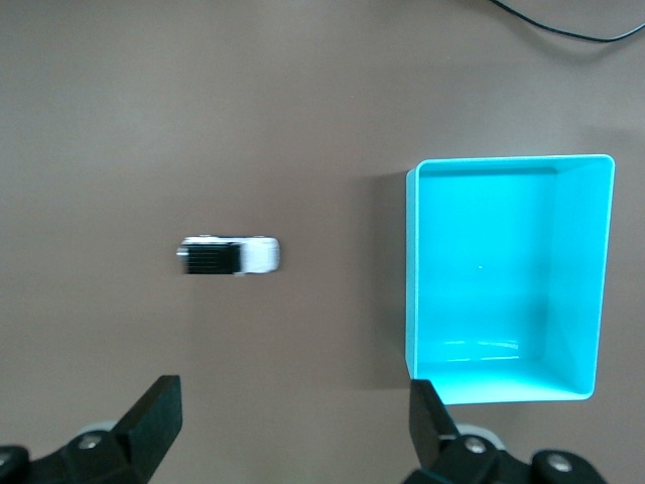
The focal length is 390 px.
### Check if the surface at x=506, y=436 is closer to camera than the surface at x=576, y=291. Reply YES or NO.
NO

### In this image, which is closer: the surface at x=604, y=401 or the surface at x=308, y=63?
the surface at x=308, y=63

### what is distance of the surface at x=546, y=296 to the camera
~23.4 in

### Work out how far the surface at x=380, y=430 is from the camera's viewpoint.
~24.9 in

